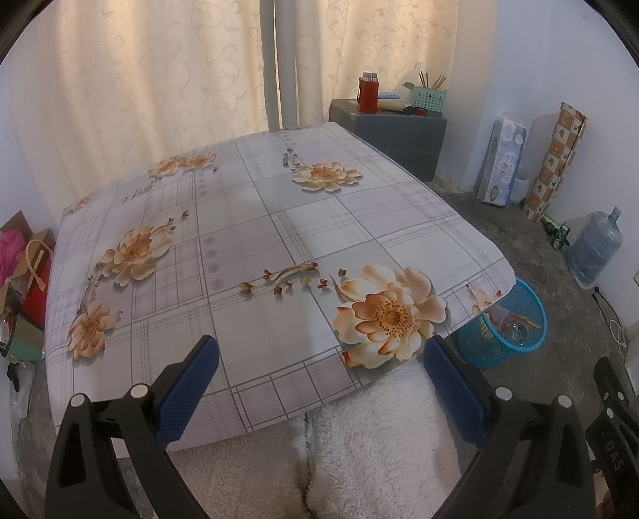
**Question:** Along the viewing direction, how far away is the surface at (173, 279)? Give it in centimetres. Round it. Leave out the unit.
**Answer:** 25

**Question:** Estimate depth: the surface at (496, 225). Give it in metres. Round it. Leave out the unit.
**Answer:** 1.07

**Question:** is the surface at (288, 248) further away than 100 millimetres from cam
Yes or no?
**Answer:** yes

